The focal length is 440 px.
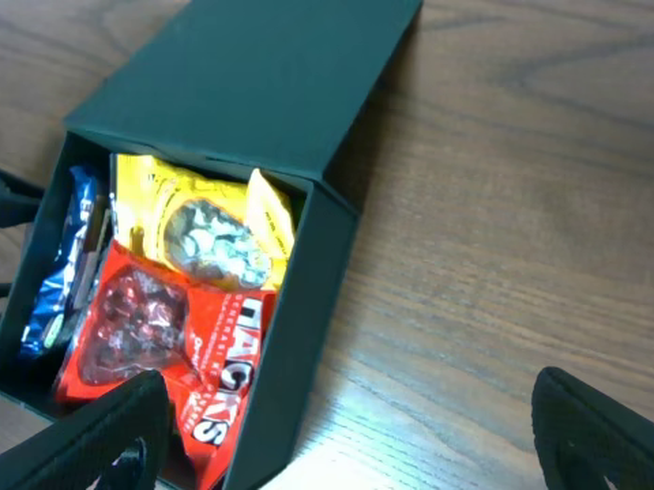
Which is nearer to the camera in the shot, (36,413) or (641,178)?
(641,178)

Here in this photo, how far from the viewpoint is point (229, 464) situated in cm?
22.5

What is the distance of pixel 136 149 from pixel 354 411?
22.8 cm

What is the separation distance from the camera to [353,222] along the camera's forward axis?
0.987 feet

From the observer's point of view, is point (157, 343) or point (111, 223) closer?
point (157, 343)

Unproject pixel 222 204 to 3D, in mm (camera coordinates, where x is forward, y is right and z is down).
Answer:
(282, -65, -25)

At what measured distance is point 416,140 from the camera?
30.4cm

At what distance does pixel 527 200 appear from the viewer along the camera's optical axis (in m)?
0.273

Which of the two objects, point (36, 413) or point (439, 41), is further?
point (439, 41)

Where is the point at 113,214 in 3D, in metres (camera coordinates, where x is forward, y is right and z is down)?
(0.312, -0.148, -0.021)

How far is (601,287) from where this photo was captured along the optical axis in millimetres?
251

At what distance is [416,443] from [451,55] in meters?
0.261

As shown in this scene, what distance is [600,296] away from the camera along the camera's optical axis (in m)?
0.251

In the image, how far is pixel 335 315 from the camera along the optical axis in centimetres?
30.4

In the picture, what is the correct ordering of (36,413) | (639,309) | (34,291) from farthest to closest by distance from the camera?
1. (34,291)
2. (36,413)
3. (639,309)

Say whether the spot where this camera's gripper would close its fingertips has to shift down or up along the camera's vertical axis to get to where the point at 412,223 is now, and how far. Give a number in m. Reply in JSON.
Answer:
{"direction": "up", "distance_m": 0.049}

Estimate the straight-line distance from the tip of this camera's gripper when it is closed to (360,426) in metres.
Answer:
0.211

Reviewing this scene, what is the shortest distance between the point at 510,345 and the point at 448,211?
0.301ft

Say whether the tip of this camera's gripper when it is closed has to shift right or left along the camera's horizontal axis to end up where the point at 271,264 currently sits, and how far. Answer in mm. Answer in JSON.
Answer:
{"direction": "left", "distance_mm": 35}

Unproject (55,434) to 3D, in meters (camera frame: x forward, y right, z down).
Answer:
(0.067, -0.040, 0.028)

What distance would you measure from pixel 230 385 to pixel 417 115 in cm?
21.4

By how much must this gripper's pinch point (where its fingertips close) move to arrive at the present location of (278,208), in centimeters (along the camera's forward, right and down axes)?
(15.7, -3.0, -5.5)

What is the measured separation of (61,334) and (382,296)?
0.718 feet

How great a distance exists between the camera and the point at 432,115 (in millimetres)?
303

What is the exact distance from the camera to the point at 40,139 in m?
0.434

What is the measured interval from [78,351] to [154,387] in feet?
0.786

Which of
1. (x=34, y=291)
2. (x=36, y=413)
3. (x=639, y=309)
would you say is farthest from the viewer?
(x=34, y=291)
